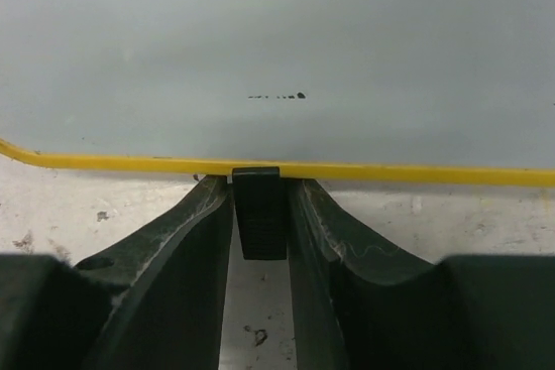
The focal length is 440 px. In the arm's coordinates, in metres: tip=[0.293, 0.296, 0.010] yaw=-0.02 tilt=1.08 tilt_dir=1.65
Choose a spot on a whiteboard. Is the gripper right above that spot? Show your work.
Whiteboard: pixel (444, 26)
Where the gripper would land: (258, 181)
Offset right in the picture ≈ 0.051 m
Offset up in the picture ≈ 0.027 m
Picture right, in the arm's axes = (cos(yaw), sin(yaw)) = (cos(-0.02), sin(-0.02)) = (1.000, -0.020)
Picture up, in the arm's axes = (-sin(yaw), cos(yaw)) = (0.020, 1.000)
Move = offset right × picture right + offset up × picture up = 0.051 × (1.000, -0.020) + 0.027 × (0.020, 1.000) = (0.052, 0.026) m
Goal = tip + move = (0.293, 0.296) + (0.052, 0.026) = (0.345, 0.322) m
Length of the move = √(0.052² + 0.026²) = 0.058 m
Lined up (within 0.02 m)? 0.058 ≥ 0.02, so no
